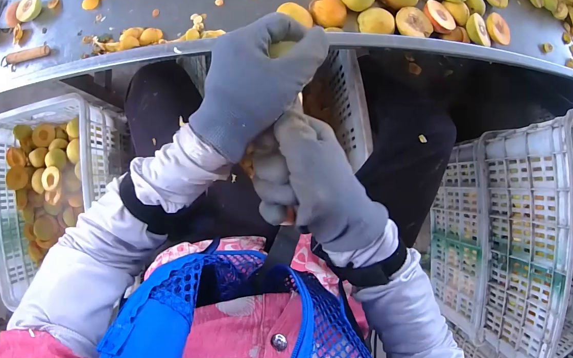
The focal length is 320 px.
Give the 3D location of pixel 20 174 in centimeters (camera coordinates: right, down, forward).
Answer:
(-70.2, -1.0, 61.9)

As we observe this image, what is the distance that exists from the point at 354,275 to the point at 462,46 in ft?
1.39

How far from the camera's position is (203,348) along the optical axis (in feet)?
0.72

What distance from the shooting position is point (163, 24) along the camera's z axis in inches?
17.31

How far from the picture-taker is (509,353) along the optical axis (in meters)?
0.48

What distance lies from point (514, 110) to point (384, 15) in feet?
3.78

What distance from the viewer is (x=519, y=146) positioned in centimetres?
49.1

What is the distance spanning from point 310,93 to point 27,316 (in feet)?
2.46

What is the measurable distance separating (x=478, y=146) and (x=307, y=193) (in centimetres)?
58.2

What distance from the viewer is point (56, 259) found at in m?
0.23

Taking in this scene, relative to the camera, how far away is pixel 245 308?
260 mm

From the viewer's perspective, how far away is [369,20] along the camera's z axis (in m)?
0.44

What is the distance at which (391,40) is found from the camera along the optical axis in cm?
42.8

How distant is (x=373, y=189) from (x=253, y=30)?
354mm

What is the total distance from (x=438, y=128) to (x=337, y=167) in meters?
0.30

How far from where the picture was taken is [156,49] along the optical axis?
39.3 centimetres

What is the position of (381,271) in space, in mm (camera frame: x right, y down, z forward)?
(86, 81, 261)

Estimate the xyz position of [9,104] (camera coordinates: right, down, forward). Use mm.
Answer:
(-989, -277, 786)
